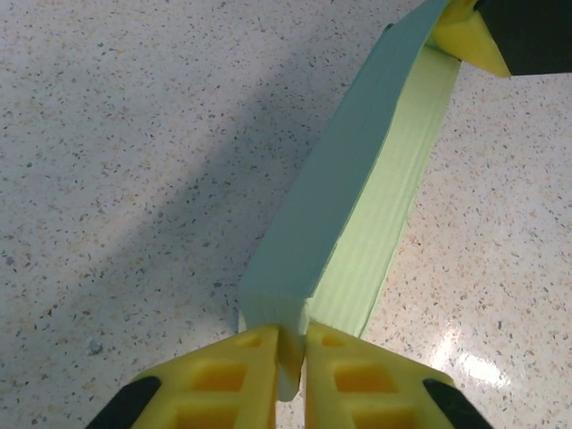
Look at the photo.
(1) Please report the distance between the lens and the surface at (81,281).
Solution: Approximately 19.9 cm.
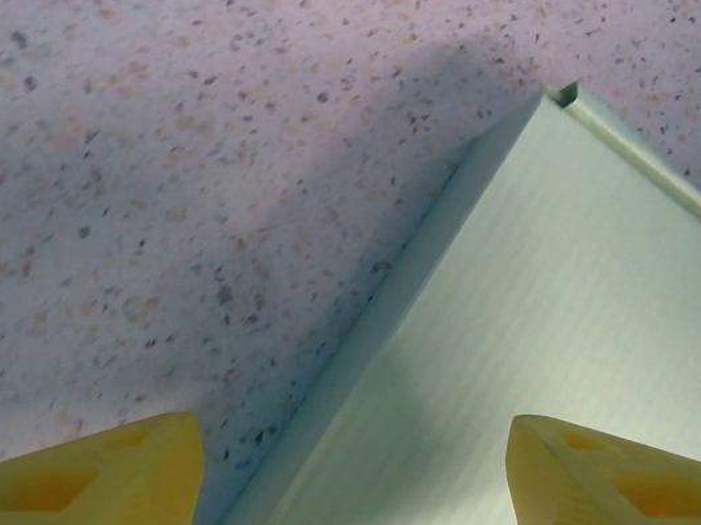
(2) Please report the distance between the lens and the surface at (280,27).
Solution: Approximately 14.7 cm.
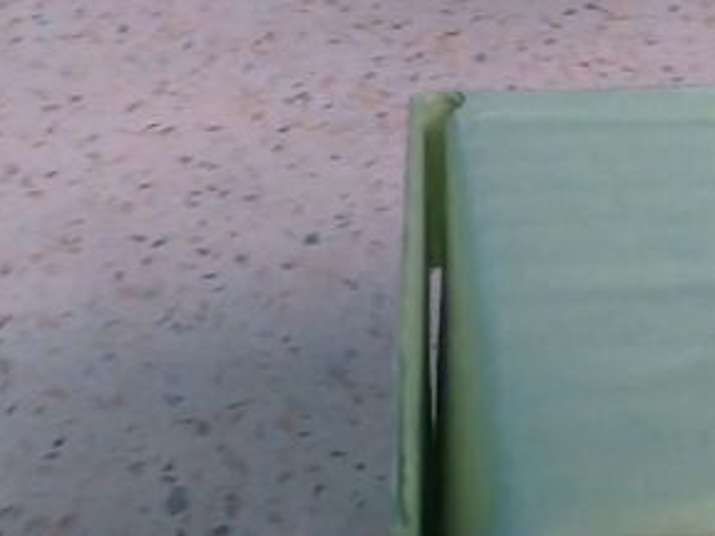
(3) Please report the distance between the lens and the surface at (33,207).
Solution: Approximately 21.4 cm.
